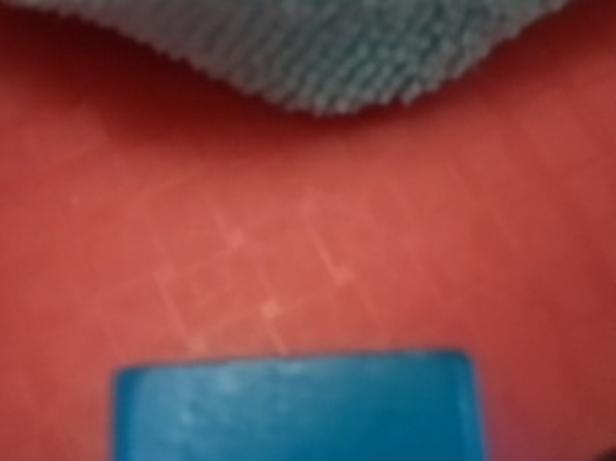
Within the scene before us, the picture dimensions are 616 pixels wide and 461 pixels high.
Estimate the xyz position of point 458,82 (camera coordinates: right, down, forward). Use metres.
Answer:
(0.017, -0.017, 0.079)

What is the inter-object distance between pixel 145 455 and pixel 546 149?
5.3 cm

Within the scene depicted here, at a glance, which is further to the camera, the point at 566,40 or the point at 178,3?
the point at 566,40

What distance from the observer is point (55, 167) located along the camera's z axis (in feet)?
0.254

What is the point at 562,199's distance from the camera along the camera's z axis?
75mm

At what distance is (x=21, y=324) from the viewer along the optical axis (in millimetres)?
72

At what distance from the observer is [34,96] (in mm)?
80

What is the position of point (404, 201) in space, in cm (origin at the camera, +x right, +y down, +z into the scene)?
(1.0, -0.3, 7.5)

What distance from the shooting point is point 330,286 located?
0.072 metres

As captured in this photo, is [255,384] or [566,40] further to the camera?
[566,40]

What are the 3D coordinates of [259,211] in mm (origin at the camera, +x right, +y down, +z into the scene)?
(-5, -2, 75)

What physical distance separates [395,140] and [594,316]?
0.028 meters

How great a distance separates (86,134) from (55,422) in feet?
0.104

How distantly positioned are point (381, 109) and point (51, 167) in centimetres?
3.7

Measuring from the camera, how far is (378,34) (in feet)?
0.218

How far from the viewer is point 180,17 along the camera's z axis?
6.3 centimetres

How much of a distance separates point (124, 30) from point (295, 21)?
0.016 m

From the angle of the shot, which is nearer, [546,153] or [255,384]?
[255,384]

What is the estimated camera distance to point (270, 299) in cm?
7.2

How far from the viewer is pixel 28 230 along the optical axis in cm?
7.5
